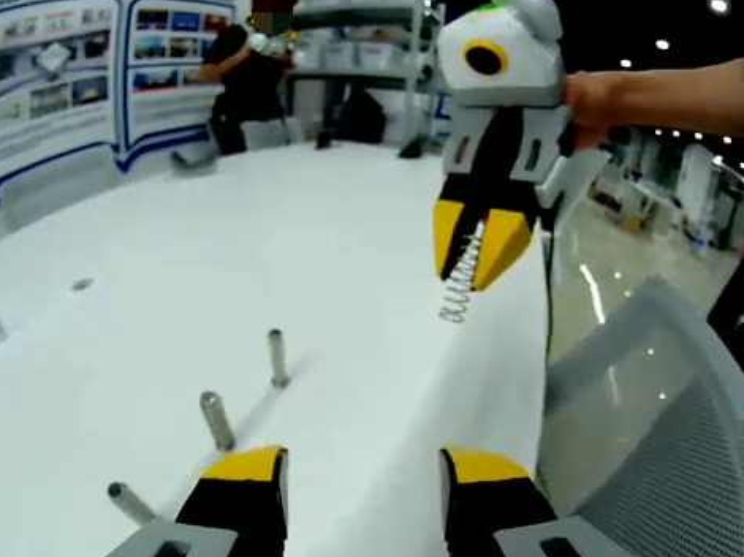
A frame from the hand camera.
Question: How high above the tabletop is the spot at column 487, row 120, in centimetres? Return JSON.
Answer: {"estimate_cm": 22.7}

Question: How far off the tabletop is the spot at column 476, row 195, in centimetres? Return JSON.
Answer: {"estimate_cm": 18.0}

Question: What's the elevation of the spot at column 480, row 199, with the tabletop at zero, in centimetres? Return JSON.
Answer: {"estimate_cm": 17.7}

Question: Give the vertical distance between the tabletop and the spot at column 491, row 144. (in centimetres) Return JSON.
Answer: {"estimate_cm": 21.2}

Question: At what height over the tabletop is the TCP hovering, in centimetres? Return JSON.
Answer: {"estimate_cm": 11.5}

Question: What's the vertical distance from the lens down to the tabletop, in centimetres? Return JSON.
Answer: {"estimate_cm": 22.6}

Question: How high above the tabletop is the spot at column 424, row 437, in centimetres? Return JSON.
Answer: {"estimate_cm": 0.0}

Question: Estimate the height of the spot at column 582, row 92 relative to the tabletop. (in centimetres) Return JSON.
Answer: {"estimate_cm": 26.9}

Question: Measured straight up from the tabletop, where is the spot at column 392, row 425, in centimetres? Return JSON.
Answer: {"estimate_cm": 0.0}

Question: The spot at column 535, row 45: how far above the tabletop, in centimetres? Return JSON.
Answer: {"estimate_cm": 28.2}

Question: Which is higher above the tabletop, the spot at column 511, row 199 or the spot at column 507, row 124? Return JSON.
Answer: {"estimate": "spot at column 507, row 124"}

